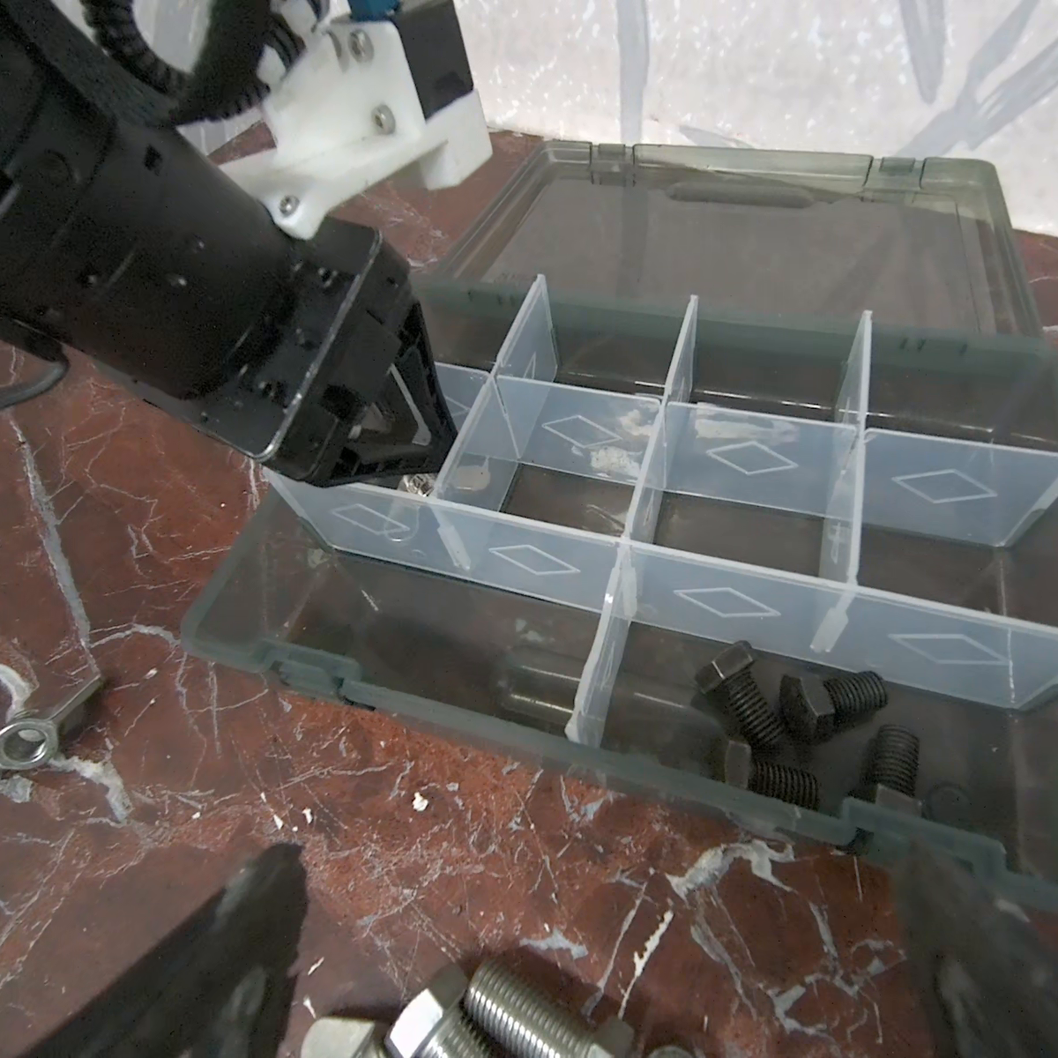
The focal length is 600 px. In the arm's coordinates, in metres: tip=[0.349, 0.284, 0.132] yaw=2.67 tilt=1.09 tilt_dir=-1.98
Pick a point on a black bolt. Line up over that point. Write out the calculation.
Black bolt: at (771, 773)
Where the gripper would land: (629, 932)
Error right in the image ≈ 0.049 m
Error up in the image ≈ 0.040 m
Image right, in the arm's axes = (cos(yaw), sin(yaw)) = (cos(2.67), sin(2.67)) = (-0.891, 0.454)
Image up, in the arm's axes = (-sin(yaw), cos(yaw)) = (-0.454, -0.891)
Move = error right · image right + error up · image up = 0.049 · (-0.891, 0.454) + 0.040 · (-0.454, -0.891) = (-0.062, -0.013) m
New position = tip + move = (0.349, 0.284) + (-0.062, -0.013) = (0.287, 0.271) m
Distance to move = √((-0.062)² + (-0.013)²) = 0.063 m
Lined up to begin with (within 0.02 m)? 0.063 ≥ 0.02, so no
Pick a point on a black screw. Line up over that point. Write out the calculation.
Black screw: at (894, 762)
Where the gripper would land: (629, 932)
Error right in the image ≈ 0.090 m
Error up in the image ≈ 0.043 m
Image right, in the arm's axes = (cos(yaw), sin(yaw)) = (cos(2.67), sin(2.67)) = (-0.891, 0.454)
Image up, in the arm's axes = (-sin(yaw), cos(yaw)) = (-0.454, -0.891)
Move = error right · image right + error up · image up = 0.090 · (-0.891, 0.454) + 0.043 · (-0.454, -0.891) = (-0.100, 0.003) m
New position = tip + move = (0.349, 0.284) + (-0.100, 0.003) = (0.249, 0.287) m
Distance to move = √((-0.100)² + 0.003²) = 0.100 m
Lined up to begin with (within 0.02 m)? 0.100 ≥ 0.02, so no
